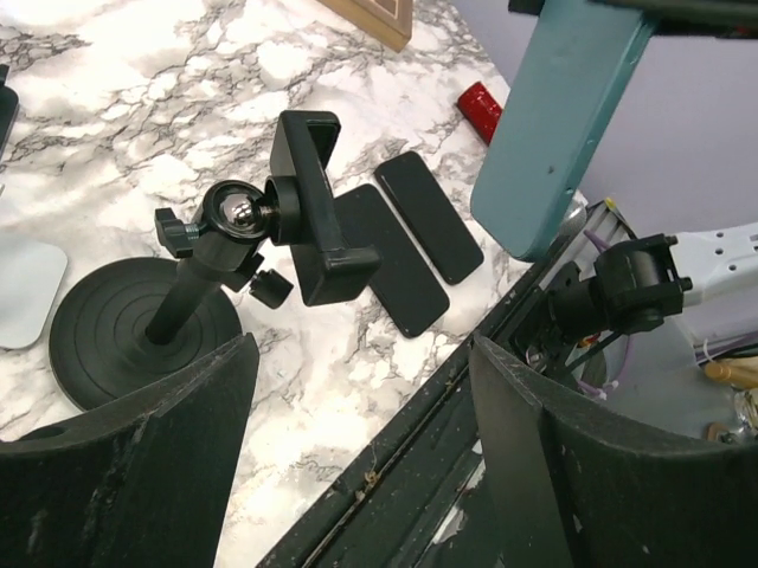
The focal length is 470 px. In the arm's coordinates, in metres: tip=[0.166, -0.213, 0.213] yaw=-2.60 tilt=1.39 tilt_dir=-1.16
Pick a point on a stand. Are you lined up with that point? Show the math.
Stand: pixel (140, 318)
Spot straight below the gripper: (200, 436)
Gap right in the picture: about -0.052 m
Gap up in the picture: about 0.064 m
Picture right, in the arm's axes = (cos(yaw), sin(yaw)) = (cos(-2.60), sin(-2.60)) = (-0.857, -0.516)
Picture up, in the arm's axes = (-sin(yaw), cos(yaw)) = (0.516, -0.857)
Move = gap right * picture right + gap up * picture up = -0.052 * (-0.857, -0.516) + 0.064 * (0.516, -0.857) = (0.078, -0.028) m
New position = tip + move = (0.166, -0.213) + (0.078, -0.028) = (0.244, -0.241) m
Distance to move = sqrt(0.078^2 + (-0.028)^2) = 0.083 m
Lined up (within 0.02 m)? 0.083 >= 0.02, so no
